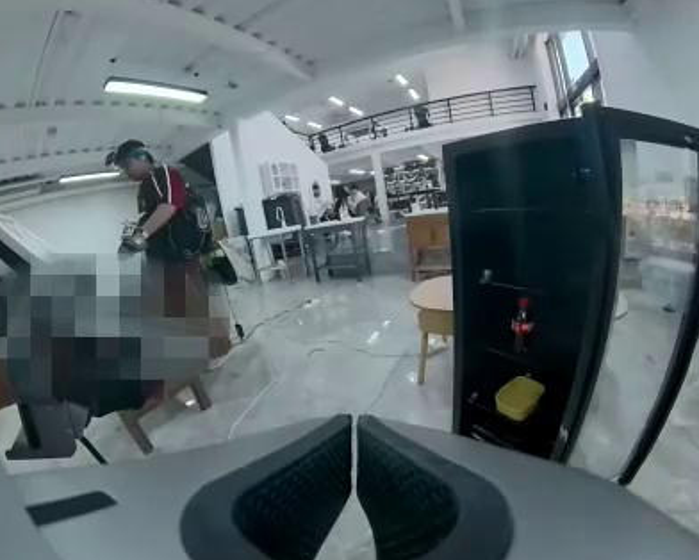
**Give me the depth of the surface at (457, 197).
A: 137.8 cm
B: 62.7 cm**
B: 62.7 cm

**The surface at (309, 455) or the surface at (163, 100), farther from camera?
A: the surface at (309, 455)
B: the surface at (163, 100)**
B: the surface at (163, 100)

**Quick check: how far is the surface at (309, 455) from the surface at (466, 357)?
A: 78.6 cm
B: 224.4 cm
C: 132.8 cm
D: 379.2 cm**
A: 78.6 cm

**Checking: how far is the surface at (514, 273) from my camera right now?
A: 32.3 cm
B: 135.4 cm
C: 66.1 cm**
C: 66.1 cm

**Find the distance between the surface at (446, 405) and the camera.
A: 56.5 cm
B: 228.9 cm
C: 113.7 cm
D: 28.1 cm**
C: 113.7 cm

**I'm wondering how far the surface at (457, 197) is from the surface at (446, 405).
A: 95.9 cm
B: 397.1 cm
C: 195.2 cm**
A: 95.9 cm

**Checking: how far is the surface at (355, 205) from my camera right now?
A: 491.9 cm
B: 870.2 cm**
A: 491.9 cm

